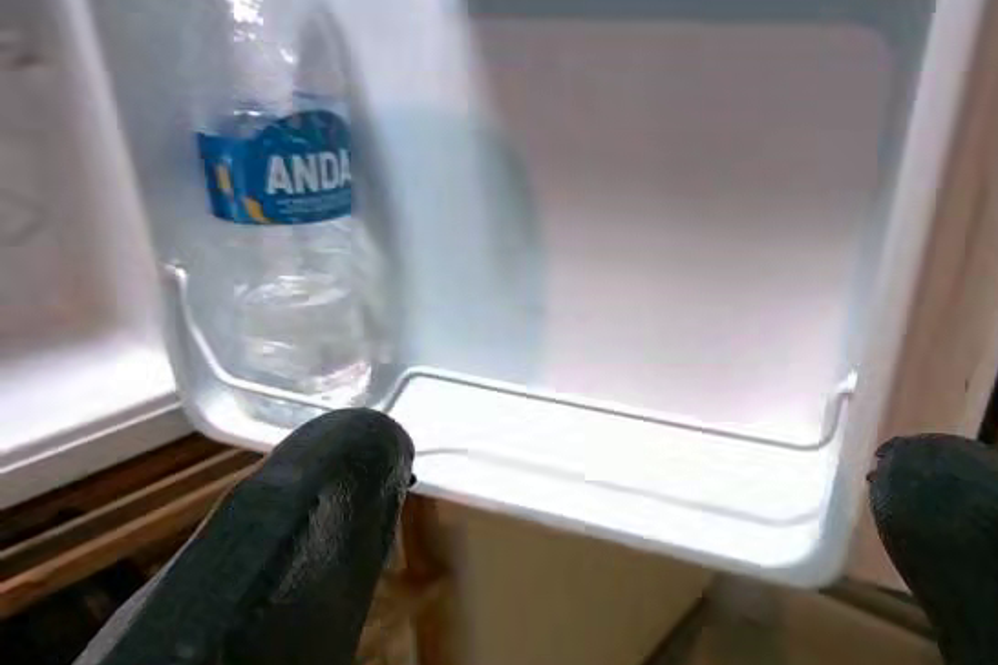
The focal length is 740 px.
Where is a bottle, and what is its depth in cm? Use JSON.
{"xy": [278, 265], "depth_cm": 33.0}
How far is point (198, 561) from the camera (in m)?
0.063
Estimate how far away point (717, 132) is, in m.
0.268
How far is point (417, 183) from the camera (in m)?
0.327
